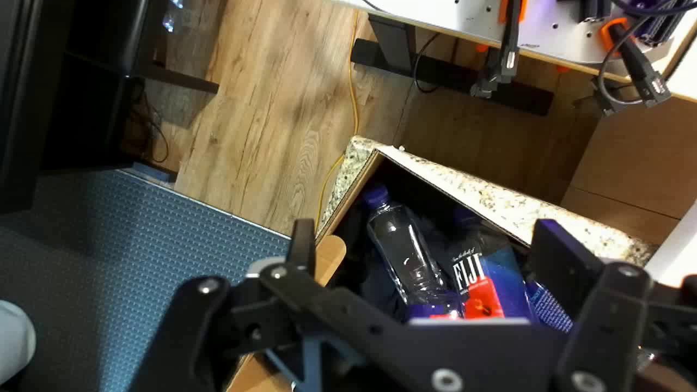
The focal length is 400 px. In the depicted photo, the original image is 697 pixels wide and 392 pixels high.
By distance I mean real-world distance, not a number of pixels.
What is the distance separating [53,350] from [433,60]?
2070mm

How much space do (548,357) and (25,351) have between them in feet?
7.786

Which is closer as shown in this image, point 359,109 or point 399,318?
point 399,318

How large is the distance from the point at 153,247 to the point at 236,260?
0.370 m

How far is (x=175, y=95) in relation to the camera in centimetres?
158.6

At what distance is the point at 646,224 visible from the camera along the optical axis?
0.828m

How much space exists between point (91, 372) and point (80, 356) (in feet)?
0.281

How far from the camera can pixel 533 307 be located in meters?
0.431

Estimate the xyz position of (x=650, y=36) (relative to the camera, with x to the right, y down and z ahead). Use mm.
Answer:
(328, -176, 438)

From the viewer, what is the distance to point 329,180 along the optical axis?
60.47 inches

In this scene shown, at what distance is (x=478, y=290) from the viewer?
1.401 feet

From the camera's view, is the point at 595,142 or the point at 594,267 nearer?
the point at 594,267

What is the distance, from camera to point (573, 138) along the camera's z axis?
4.404 feet

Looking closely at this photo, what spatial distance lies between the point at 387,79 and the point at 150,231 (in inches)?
45.12

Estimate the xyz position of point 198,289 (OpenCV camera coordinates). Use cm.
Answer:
(-4.0, 2.4, 10.4)

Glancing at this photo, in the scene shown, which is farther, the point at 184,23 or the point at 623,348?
the point at 184,23

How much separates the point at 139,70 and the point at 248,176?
1.899 feet

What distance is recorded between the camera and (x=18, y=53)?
84.8 cm

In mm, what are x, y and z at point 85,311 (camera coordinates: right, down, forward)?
(-1177, 508, 1774)

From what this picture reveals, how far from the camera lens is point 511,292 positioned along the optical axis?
423mm

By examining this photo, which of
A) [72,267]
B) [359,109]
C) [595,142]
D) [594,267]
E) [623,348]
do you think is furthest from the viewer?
[72,267]

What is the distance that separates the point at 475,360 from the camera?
8.5 centimetres

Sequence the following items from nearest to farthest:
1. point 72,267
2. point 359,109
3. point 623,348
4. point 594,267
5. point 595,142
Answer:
1. point 623,348
2. point 594,267
3. point 595,142
4. point 359,109
5. point 72,267
